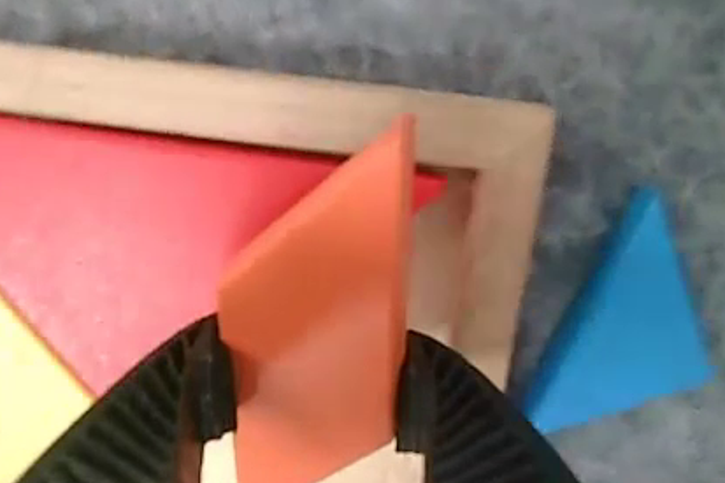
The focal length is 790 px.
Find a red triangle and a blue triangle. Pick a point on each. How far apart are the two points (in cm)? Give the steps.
Red triangle: pixel (107, 232), depth ≈ 13.1 cm
Blue triangle: pixel (625, 346), depth ≈ 13.6 cm
Gap in the image plane ≈ 9.0 cm
Depth gap = 13.6 − 13.1 = 0.5 cm
Distance = √(gap in the image plane² + depth gap²) = √(9.0² + 0.5²) = 9.0 cm
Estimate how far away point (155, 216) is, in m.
0.130
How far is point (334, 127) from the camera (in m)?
0.126
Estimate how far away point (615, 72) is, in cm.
13.3
